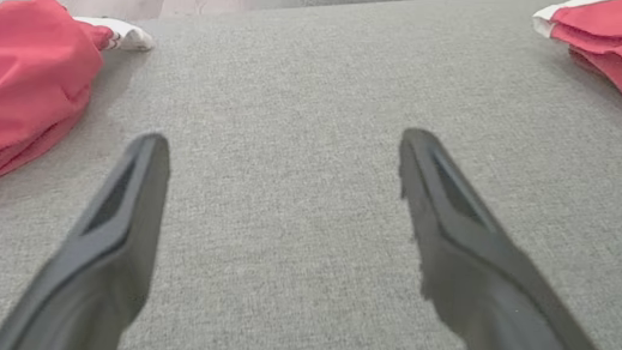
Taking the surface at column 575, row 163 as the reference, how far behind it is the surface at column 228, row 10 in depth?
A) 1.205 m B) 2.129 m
A

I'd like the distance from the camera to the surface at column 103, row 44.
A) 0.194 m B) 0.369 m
B

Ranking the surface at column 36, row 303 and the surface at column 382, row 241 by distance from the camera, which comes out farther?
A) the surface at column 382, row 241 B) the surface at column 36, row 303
A

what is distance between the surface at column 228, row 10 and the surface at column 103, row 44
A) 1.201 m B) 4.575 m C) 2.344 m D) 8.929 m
A

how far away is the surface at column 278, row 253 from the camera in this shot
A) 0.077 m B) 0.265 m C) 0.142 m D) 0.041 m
B

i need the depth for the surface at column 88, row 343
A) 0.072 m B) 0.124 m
A

